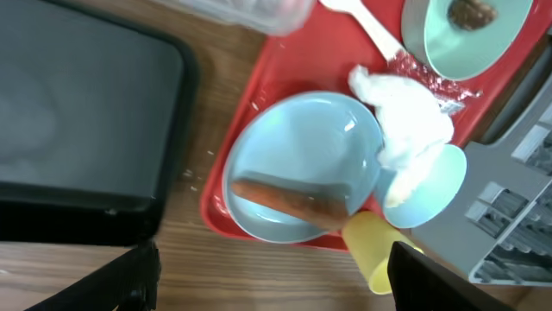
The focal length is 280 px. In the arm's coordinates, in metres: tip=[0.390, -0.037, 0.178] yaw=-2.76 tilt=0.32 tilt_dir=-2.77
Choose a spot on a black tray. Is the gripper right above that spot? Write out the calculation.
Black tray: pixel (84, 187)
Going straight down, the gripper lands at: (210, 105)
Gap right in the picture ≈ -0.117 m
Gap up in the picture ≈ -0.064 m
Picture right, in the arm's axes = (cos(yaw), sin(yaw)) = (cos(-2.76), sin(-2.76)) = (-0.928, -0.372)
Picture up, in the arm's axes = (-sin(yaw), cos(yaw)) = (0.372, -0.928)
Move = gap right * picture right + gap up * picture up = -0.117 * (-0.928, -0.372) + (-0.064) * (0.372, -0.928) = (0.085, 0.103) m
Target = tip + move = (0.390, -0.037) + (0.085, 0.103) = (0.475, 0.066) m
Length of the move = sqrt(0.085^2 + 0.103^2) = 0.134 m
Lined up (within 0.02 m)? 0.134 >= 0.02, so no
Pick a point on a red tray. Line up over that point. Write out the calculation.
Red tray: pixel (307, 60)
Going straight down, the gripper lands at: (210, 105)
Gap right in the picture ≈ 0.092 m
Gap up in the picture ≈ 0.036 m
Picture right, in the arm's axes = (cos(yaw), sin(yaw)) = (cos(-2.76), sin(-2.76)) = (-0.928, -0.372)
Picture up, in the arm's axes = (-sin(yaw), cos(yaw)) = (0.372, -0.928)
Move = gap right * picture right + gap up * picture up = 0.092 * (-0.928, -0.372) + 0.036 * (0.372, -0.928) = (-0.072, -0.068) m
Target = tip + move = (0.390, -0.037) + (-0.072, -0.068) = (0.318, -0.105) m
Length of the move = sqrt((-0.072)^2 + (-0.068)^2) = 0.099 m
Already lined up (within 0.02 m)? 0.099 >= 0.02, so no
